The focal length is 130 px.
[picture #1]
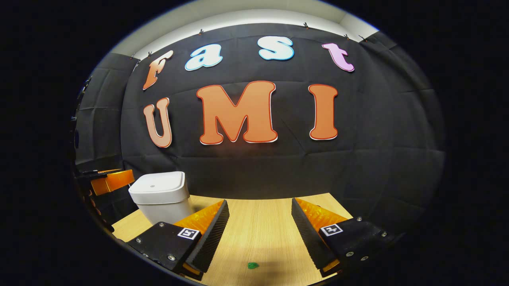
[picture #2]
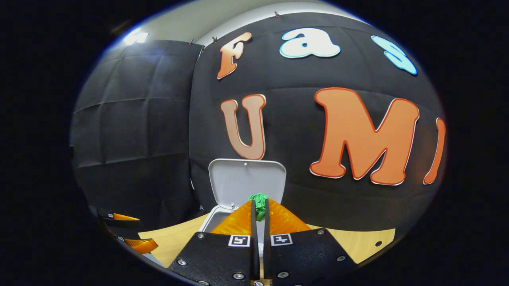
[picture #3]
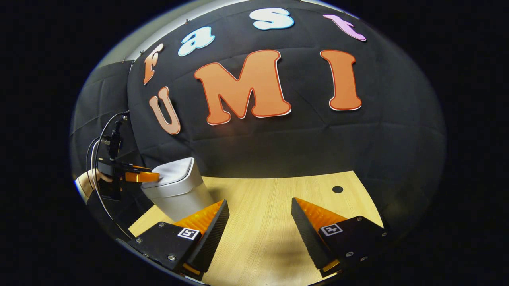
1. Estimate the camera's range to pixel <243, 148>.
0.632 metres
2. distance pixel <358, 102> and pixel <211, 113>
0.670 metres
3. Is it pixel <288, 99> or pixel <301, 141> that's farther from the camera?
pixel <301, 141>
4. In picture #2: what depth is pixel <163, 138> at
0.697 metres
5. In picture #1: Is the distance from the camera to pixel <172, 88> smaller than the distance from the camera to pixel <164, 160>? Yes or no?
yes
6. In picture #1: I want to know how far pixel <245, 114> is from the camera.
0.574 metres
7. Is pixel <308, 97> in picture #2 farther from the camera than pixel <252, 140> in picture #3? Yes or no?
no
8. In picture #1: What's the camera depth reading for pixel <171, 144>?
0.621 metres
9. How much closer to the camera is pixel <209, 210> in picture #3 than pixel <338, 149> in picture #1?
0.493 metres
